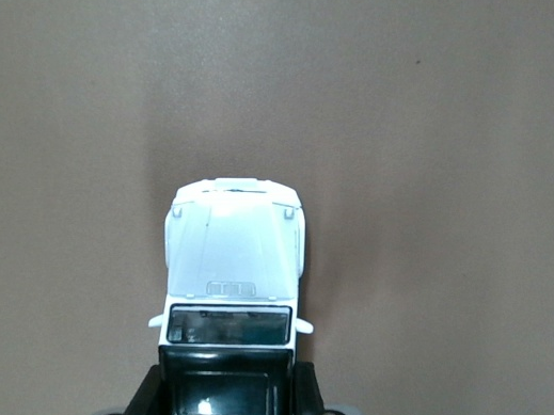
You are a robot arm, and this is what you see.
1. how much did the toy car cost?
Can't tell from the photo.
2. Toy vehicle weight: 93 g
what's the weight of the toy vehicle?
93 g
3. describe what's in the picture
A white toy jeep with a black roof, seen from above on a plain brownish surface, with dark gripper fingers at the bottom edge.
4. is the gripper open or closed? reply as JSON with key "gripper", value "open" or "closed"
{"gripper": "open"}
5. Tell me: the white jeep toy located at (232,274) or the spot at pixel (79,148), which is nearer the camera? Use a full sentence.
Weighing the white jeep toy located at (232,274) against the spot at pixel (79,148) for camera distance, the nearer is the white jeep toy located at (232,274).
